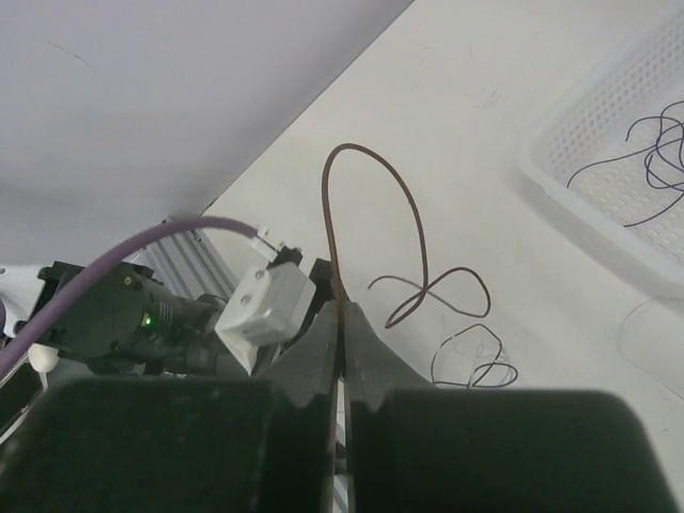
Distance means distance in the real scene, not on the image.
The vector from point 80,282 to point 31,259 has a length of 58 cm.
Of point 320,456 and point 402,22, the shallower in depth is point 320,456.
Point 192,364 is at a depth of 30 cm.
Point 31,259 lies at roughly 70 cm from the camera.
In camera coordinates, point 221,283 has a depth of 69 cm.
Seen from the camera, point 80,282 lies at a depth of 25 cm.
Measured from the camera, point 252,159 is 81 cm away.
